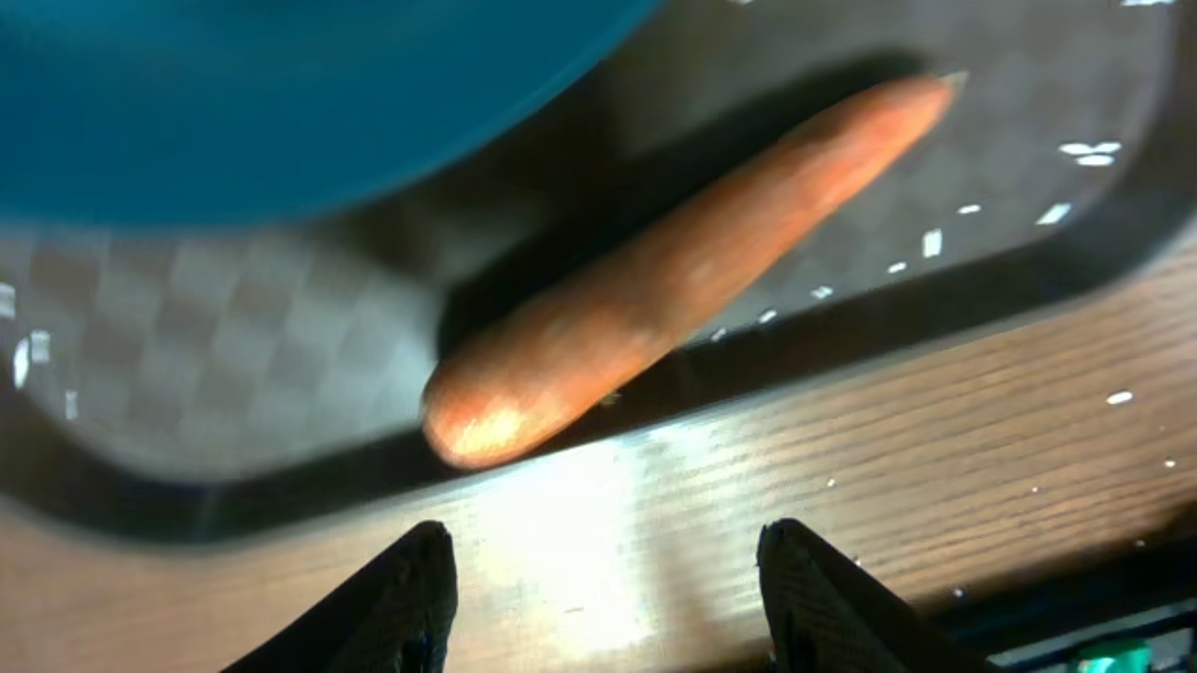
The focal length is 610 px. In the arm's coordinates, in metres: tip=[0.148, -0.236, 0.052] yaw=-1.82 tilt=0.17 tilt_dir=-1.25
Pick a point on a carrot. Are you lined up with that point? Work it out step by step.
Carrot: at (601, 326)
Spot straight below the gripper: (574, 438)
Offset right in the picture ~ 0.006 m
Offset up in the picture ~ 0.025 m
Picture right, in the arm's axes = (cos(yaw), sin(yaw)) = (cos(-1.82), sin(-1.82)) = (-0.247, -0.969)
Picture up, in the arm's axes = (-sin(yaw), cos(yaw)) = (0.969, -0.247)
Move = offset right * picture right + offset up * picture up = 0.006 * (-0.247, -0.969) + 0.025 * (0.969, -0.247) = (0.023, -0.012) m
Goal = tip + move = (0.148, -0.236) + (0.023, -0.012) = (0.171, -0.248) m
Length of the move = sqrt(0.023**2 + (-0.012)**2) = 0.026 m
Lined up (within 0.02 m)? 0.026 >= 0.02, so no
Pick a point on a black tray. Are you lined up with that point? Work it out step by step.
Black tray: at (210, 421)
Spot straight below the gripper: (574, 438)
Offset right in the picture ~ -0.083 m
Offset up in the picture ~ -0.005 m, after correcting for the viewing angle (in raw pixels, the point is above the landing spot)
Picture right, in the arm's axes = (cos(yaw), sin(yaw)) = (cos(-1.82), sin(-1.82)) = (-0.247, -0.969)
Picture up, in the arm's axes = (-sin(yaw), cos(yaw)) = (0.969, -0.247)
Move = offset right * picture right + offset up * picture up = -0.083 * (-0.247, -0.969) + (-0.005) * (0.969, -0.247) = (0.016, 0.082) m
Goal = tip + move = (0.148, -0.236) + (0.016, 0.082) = (0.164, -0.154) m
Length of the move = sqrt(0.016**2 + 0.082**2) = 0.084 m
Lined up (within 0.02 m)? 0.084 >= 0.02, so no
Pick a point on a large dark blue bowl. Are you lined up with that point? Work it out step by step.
Large dark blue bowl: at (201, 111)
Spot straight below the gripper: (574, 438)
Offset right in the picture ~ -0.069 m
Offset up in the picture ~ 0.065 m
Picture right, in the arm's axes = (cos(yaw), sin(yaw)) = (cos(-1.82), sin(-1.82)) = (-0.247, -0.969)
Picture up, in the arm's axes = (-sin(yaw), cos(yaw)) = (0.969, -0.247)
Move = offset right * picture right + offset up * picture up = -0.069 * (-0.247, -0.969) + 0.065 * (0.969, -0.247) = (0.080, 0.051) m
Goal = tip + move = (0.148, -0.236) + (0.080, 0.051) = (0.228, -0.185) m
Length of the move = sqrt(0.080**2 + 0.051**2) = 0.095 m
Lined up (within 0.02 m)? 0.095 >= 0.02, so no
